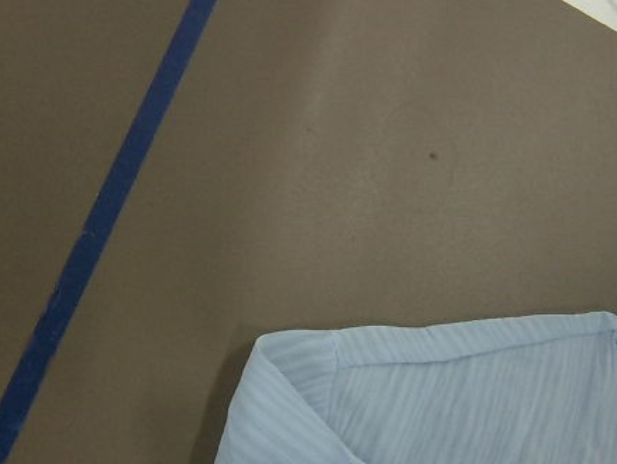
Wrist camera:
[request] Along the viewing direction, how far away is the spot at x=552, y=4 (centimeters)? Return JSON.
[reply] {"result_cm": 35.0}
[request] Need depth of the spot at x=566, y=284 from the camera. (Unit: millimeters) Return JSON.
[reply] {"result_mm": 309}
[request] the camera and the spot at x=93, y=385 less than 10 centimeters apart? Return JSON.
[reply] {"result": false}
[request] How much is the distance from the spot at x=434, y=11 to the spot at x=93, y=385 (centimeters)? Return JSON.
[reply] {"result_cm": 23.0}
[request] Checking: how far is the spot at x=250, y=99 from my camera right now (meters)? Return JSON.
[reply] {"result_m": 0.280}
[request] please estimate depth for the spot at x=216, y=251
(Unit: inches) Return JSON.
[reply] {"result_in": 10.2}
